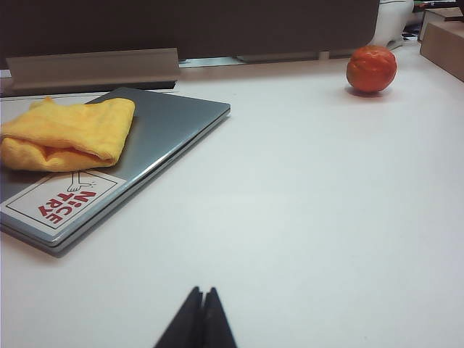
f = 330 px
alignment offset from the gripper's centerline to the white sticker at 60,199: 17 centimetres to the left and 12 centimetres down.
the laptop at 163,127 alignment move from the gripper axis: 10 centimetres to the left and 10 centimetres down.
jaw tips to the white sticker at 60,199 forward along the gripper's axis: 20 centimetres.
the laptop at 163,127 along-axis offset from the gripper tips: 36 centimetres.
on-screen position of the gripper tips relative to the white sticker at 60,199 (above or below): Below.
